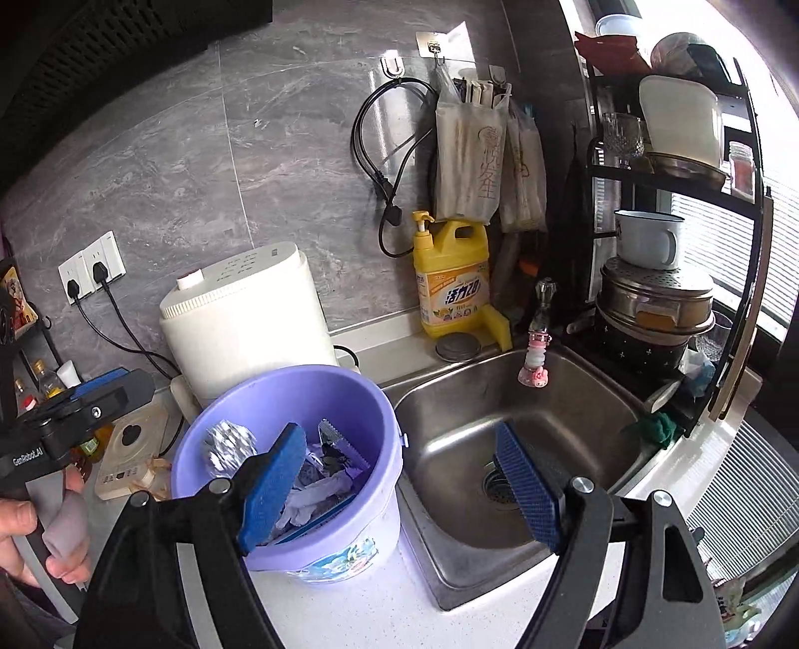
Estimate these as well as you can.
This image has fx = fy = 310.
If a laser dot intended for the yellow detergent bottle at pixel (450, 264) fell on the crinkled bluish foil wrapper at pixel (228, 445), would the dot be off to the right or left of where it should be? Left.
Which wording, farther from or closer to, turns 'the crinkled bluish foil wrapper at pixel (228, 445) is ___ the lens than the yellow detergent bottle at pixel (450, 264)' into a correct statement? Closer to.
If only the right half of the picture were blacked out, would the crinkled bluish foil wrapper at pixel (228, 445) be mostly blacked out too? No.
